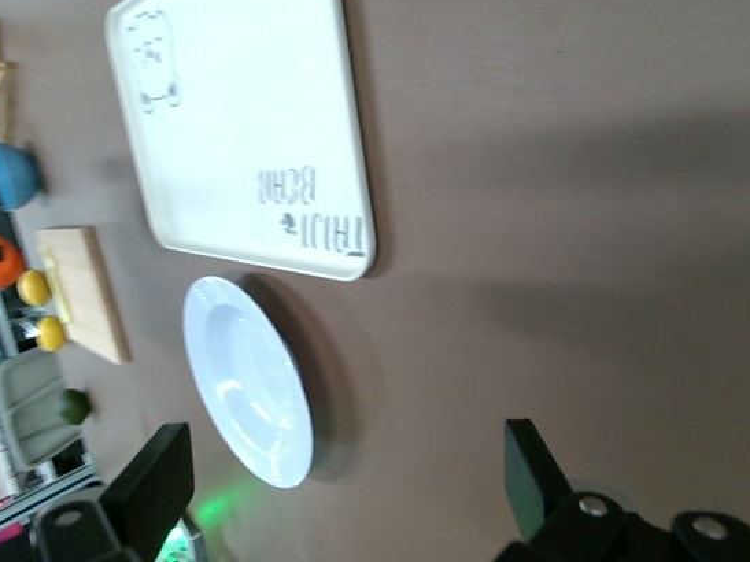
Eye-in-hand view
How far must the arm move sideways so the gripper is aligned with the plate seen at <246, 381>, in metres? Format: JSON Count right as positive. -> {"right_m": -0.13}
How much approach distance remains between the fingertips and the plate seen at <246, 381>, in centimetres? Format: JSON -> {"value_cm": 39}
